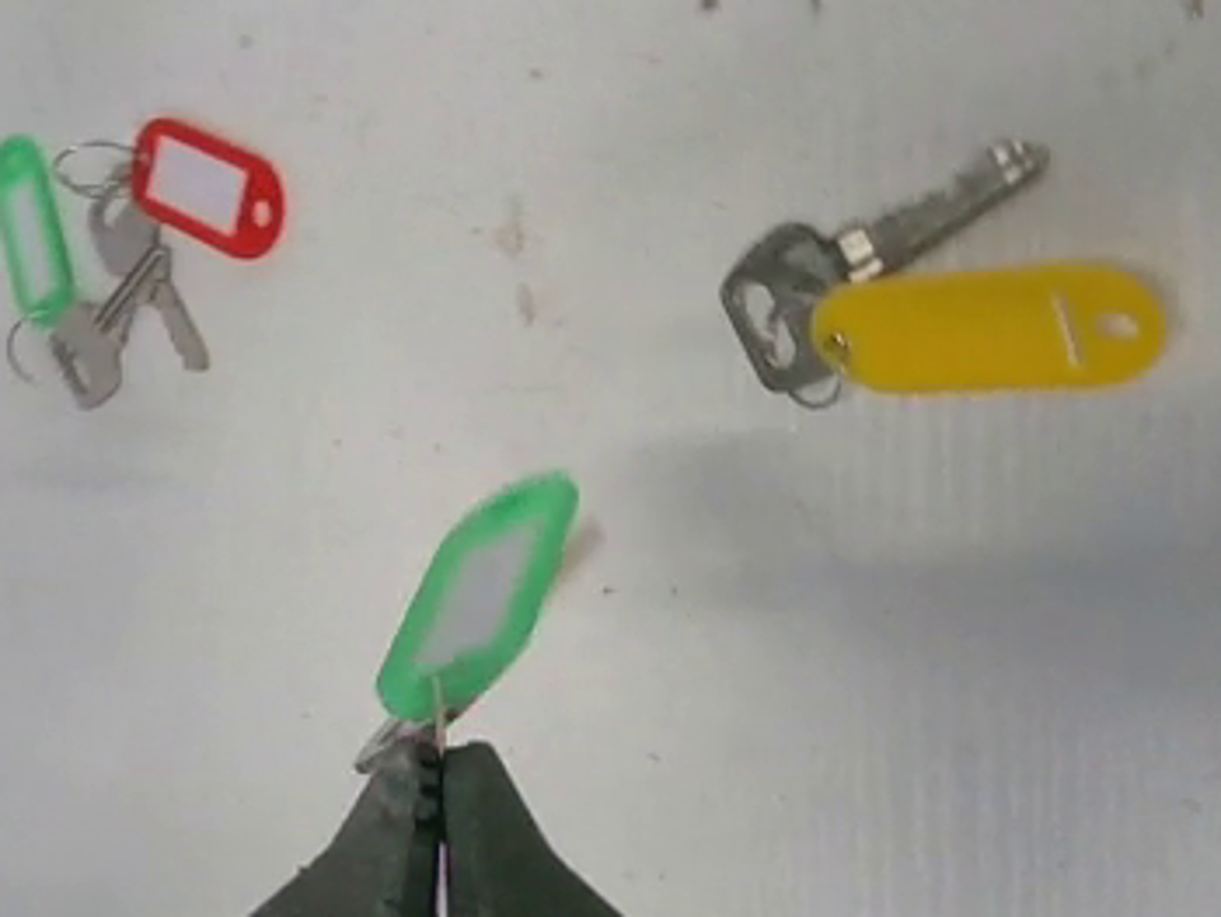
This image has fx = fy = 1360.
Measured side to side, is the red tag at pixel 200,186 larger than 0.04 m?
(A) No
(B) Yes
(A) No
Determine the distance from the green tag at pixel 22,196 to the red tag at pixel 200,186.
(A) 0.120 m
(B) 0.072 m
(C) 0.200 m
(B) 0.072 m
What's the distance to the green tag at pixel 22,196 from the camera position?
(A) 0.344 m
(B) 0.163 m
(A) 0.344 m
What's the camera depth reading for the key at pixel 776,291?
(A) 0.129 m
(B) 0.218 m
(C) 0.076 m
(B) 0.218 m
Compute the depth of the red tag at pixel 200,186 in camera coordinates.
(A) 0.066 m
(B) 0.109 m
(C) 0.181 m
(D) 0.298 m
(D) 0.298 m
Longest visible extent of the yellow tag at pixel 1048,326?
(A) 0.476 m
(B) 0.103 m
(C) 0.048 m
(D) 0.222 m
(C) 0.048 m
